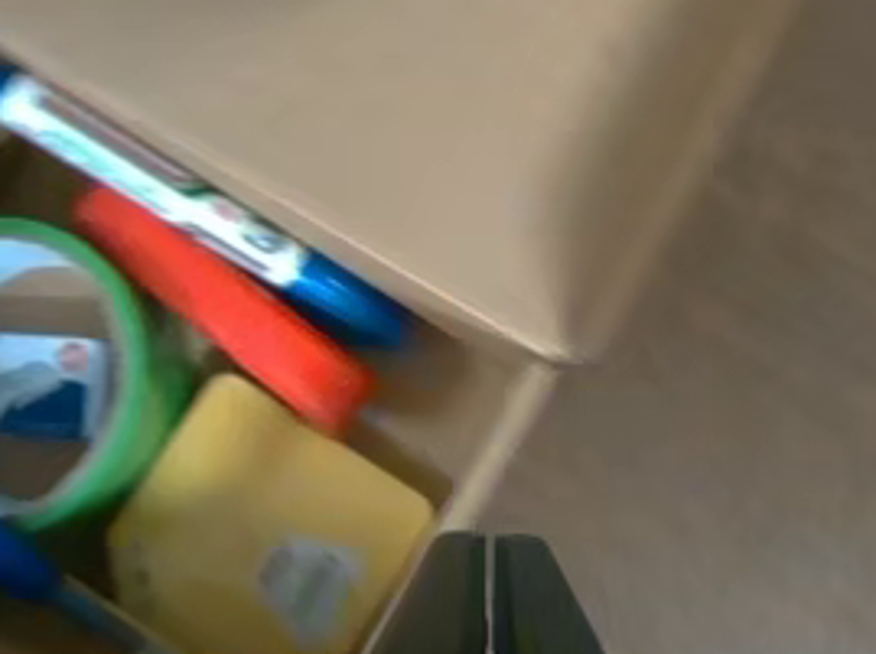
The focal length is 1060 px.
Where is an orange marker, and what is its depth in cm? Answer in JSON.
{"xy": [278, 346], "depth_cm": 30.8}
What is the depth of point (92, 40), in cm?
25.8
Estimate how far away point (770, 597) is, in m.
0.33
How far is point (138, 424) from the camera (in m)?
0.29
